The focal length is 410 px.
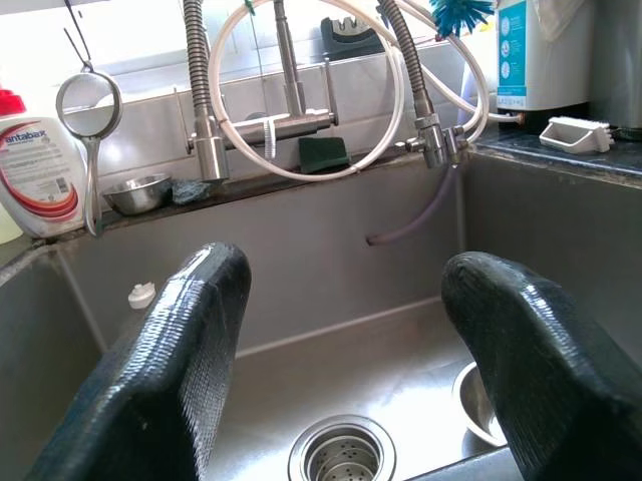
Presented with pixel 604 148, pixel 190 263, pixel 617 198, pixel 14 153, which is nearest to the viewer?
pixel 190 263

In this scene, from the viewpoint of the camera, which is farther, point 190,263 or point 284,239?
point 284,239

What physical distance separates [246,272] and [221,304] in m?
0.024

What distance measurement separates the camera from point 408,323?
1.852 ft

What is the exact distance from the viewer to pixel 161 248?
490 mm

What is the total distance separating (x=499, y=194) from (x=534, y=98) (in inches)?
4.73

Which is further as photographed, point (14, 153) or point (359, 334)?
point (359, 334)

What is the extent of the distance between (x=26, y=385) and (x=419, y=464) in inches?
14.57

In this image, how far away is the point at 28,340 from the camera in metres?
0.380

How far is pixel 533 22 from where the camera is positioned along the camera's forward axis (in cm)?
42.9

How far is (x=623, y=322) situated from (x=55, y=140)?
0.587 metres

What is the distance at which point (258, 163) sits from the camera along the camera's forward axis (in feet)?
1.545

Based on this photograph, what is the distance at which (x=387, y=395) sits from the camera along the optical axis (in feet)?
1.505

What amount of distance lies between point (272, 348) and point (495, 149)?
1.271 feet

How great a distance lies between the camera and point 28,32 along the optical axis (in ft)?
1.547

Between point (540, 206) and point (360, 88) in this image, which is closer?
point (540, 206)

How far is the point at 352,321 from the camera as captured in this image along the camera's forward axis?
1.911 feet

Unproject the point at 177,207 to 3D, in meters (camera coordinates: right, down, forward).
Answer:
(-0.179, -0.035, 0.484)

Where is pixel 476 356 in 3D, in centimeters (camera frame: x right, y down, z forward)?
(3.4, 2.7, 9.0)

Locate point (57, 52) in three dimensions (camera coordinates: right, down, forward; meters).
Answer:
(-0.322, -0.222, 0.480)

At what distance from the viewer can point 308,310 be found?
1.848 feet

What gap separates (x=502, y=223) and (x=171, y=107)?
428 millimetres

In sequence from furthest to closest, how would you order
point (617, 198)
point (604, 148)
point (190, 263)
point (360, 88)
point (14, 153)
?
1. point (360, 88)
2. point (14, 153)
3. point (604, 148)
4. point (617, 198)
5. point (190, 263)
